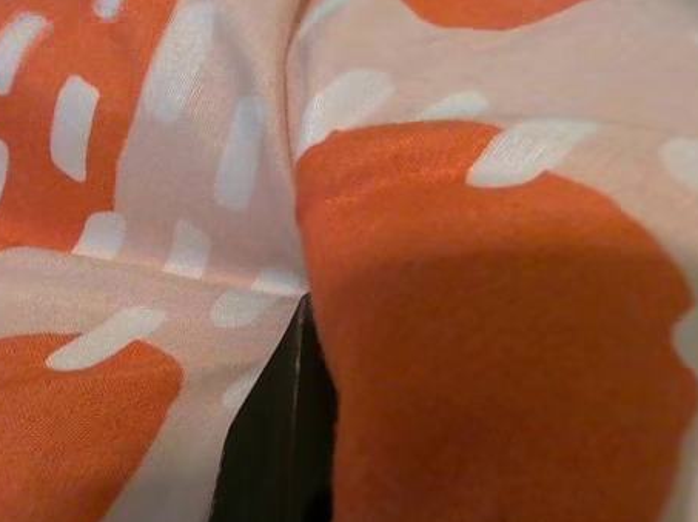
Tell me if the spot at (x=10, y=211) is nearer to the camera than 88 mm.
nope
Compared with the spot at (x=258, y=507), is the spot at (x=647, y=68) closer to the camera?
nope
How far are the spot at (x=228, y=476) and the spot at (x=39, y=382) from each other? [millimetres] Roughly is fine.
42
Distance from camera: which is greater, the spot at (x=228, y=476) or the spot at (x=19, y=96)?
spot at (x=19, y=96)
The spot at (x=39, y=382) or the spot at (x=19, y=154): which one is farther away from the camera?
spot at (x=19, y=154)
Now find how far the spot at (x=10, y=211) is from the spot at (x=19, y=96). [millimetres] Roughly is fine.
21
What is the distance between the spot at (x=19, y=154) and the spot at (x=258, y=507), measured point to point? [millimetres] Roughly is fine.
83
